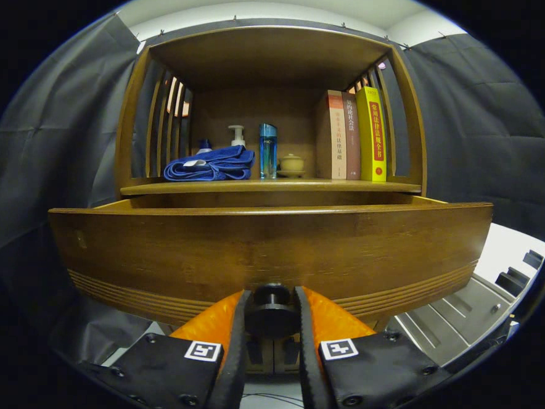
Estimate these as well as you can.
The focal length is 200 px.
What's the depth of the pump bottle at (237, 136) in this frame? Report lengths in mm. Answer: Approx. 603 millimetres
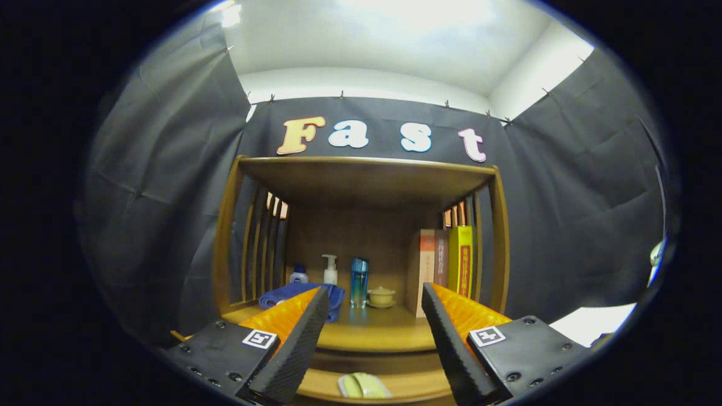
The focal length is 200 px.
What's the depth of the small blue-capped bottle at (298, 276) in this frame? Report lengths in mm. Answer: Approx. 607 millimetres
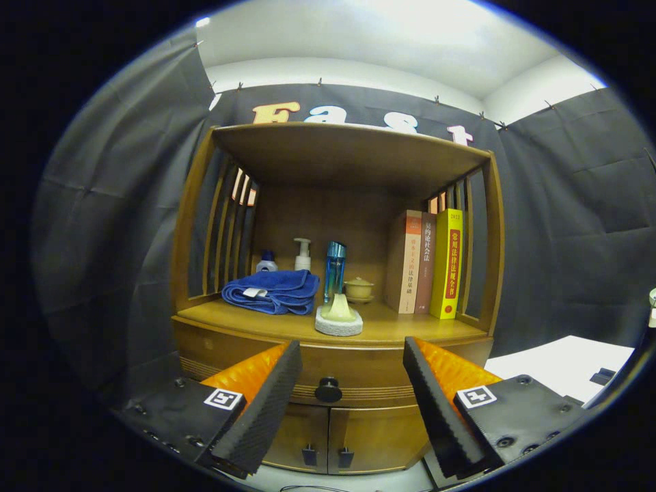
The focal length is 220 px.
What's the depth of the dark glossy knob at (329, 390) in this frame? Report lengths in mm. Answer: Approx. 261 millimetres
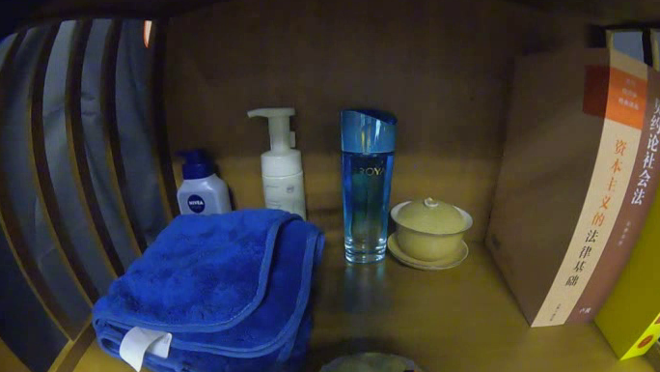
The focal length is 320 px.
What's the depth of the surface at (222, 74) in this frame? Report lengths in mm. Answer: Approx. 354 millimetres
